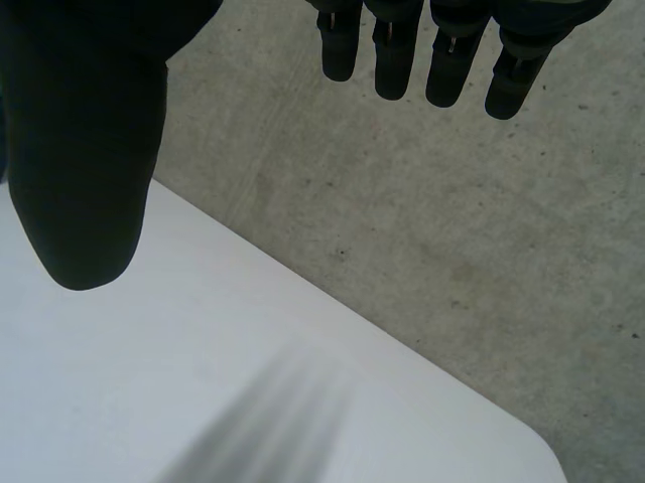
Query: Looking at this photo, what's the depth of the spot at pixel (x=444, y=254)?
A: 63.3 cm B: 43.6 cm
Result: A
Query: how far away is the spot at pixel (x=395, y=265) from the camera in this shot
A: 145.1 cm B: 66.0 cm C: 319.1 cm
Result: B
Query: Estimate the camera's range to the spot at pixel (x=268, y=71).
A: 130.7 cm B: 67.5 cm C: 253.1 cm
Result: B
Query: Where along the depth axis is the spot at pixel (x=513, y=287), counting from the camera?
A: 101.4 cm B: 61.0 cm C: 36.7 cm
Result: B
